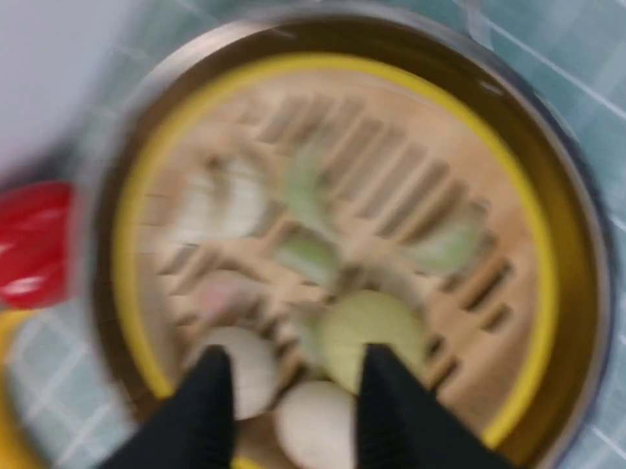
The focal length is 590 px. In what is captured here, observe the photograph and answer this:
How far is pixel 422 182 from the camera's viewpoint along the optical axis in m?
0.32

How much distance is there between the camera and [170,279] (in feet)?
1.07

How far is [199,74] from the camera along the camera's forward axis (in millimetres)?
300

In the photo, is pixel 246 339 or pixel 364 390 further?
pixel 246 339

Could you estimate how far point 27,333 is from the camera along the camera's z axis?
16.51 inches

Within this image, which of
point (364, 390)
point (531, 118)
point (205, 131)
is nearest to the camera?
point (364, 390)

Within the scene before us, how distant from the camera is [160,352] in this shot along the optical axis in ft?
1.07

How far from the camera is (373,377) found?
10.2cm

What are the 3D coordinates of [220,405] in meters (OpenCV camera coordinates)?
(-0.015, 0.027, 0.093)

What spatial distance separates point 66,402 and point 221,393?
0.38 meters

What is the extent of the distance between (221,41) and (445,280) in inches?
6.65

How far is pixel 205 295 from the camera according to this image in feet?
1.08

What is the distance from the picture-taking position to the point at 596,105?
322 millimetres

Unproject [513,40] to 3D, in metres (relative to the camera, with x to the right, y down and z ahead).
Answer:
(0.109, -0.106, 0.330)

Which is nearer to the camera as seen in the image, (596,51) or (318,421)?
(318,421)

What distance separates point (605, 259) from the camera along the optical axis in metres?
0.27

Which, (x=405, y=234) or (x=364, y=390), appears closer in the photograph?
(x=364, y=390)

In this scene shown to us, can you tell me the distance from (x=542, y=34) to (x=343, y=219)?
146 millimetres

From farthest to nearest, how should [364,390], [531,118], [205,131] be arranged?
[205,131]
[531,118]
[364,390]

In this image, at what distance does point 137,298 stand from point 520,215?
0.686ft

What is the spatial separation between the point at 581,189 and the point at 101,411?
0.34m

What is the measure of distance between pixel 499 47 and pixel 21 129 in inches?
10.88

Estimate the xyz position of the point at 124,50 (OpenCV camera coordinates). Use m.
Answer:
(-0.118, -0.116, 0.368)
